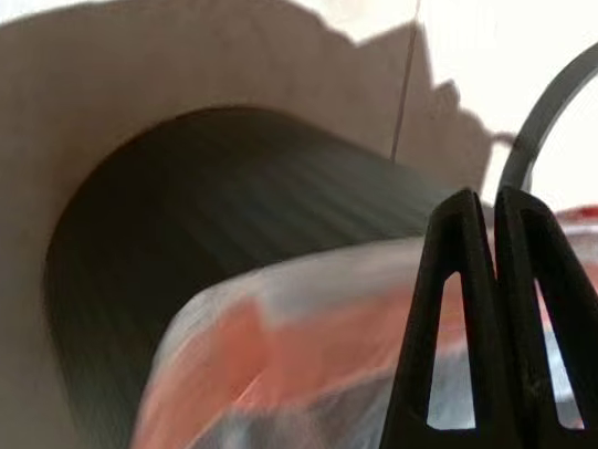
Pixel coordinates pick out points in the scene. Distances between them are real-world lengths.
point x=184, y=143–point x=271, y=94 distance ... 2.7 inches.
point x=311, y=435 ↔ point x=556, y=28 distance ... 16.6 inches.
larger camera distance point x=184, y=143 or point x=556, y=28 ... Point x=556, y=28.
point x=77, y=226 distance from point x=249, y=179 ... 4.0 inches.
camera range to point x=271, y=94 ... 16.0 inches.
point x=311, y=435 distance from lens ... 5.5 inches.
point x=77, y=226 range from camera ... 14.5 inches.
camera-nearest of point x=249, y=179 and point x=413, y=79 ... Point x=249, y=179.
